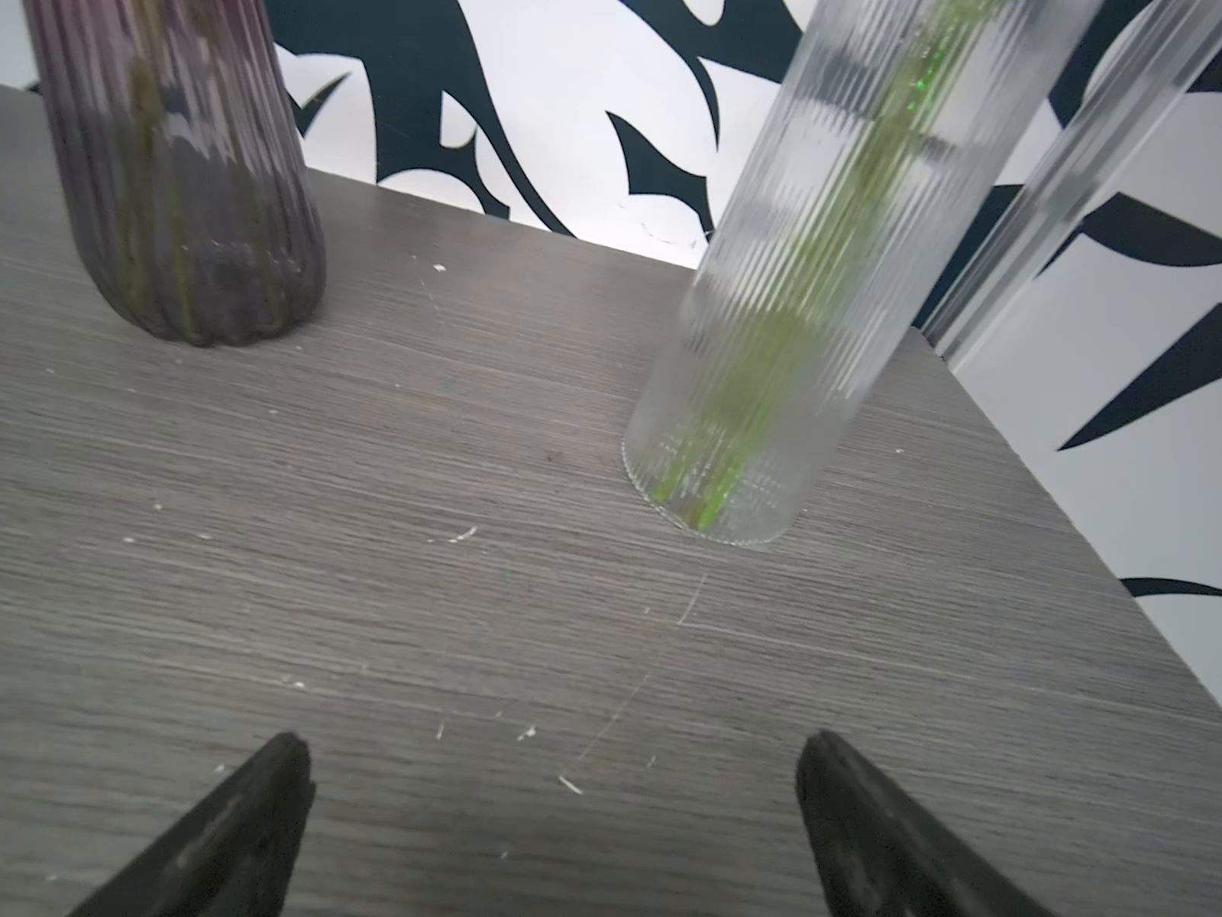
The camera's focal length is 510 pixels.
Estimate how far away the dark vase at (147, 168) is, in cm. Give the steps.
Actual size ≈ 9.3 cm
Edge pixels: (62, 187), (297, 136)
Apparent size = sqrt((297 - 62)^2 + (187 - 136)^2) = 240 px
Distance from the camera = focal length * actual size / apparent size = 510 * 9.3 / 240 = 19.8 cm
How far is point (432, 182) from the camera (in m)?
0.448
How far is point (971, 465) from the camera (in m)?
0.326
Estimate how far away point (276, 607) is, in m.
0.167
